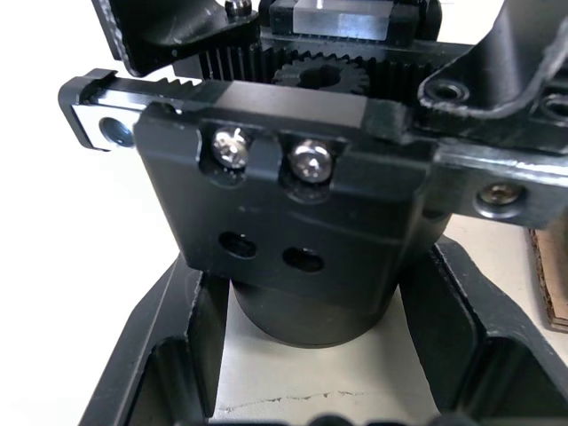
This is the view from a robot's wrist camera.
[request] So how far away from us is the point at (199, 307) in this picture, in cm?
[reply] 6.3 cm.
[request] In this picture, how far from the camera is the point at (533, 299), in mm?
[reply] 96 mm.
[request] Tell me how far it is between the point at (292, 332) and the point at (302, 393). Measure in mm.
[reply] 18 mm.
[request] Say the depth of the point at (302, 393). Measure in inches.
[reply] 3.3 in.
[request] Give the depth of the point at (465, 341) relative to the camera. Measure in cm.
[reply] 5.9 cm.
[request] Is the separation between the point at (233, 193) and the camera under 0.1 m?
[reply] Yes.
